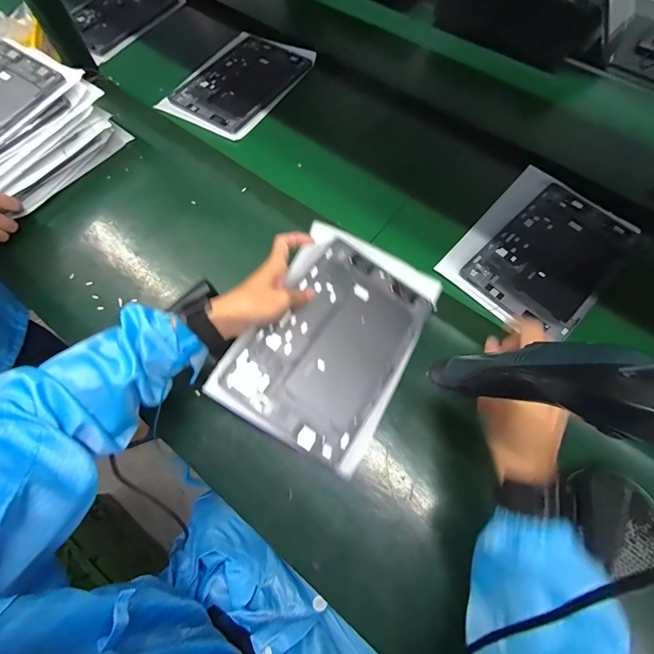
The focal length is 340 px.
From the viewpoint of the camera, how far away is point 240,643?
39.6 centimetres

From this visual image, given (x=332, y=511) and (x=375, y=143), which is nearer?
(x=332, y=511)

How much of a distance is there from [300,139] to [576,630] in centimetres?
72.1

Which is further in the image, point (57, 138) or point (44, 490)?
point (57, 138)

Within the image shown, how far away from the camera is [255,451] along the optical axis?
41.9 centimetres

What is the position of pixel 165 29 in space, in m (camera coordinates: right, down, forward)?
(-0.392, -0.724, 0.836)

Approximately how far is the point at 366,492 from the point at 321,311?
0.735 ft

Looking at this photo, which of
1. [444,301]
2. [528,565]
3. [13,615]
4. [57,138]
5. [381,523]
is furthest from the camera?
[57,138]

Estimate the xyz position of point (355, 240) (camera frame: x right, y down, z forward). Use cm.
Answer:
(4.1, -12.5, 49.3)

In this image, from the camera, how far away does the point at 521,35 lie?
2.349ft

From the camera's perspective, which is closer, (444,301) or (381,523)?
(381,523)

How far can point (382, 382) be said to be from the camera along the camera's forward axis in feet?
1.39

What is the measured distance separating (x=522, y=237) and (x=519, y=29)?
0.52m

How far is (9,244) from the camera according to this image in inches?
21.26

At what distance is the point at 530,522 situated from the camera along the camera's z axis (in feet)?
0.90

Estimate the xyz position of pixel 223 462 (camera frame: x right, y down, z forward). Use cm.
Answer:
(-12.4, 16.2, 41.4)

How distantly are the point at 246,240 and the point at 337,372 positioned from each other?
0.27 m

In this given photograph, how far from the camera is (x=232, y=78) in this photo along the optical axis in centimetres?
69.7

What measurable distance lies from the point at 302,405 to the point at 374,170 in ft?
1.40

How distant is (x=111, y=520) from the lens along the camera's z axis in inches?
40.45

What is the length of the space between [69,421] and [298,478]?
24.2 centimetres

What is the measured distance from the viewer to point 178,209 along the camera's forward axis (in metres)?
0.57

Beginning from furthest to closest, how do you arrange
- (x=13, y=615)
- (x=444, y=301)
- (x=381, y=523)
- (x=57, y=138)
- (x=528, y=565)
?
(x=57, y=138), (x=444, y=301), (x=381, y=523), (x=528, y=565), (x=13, y=615)
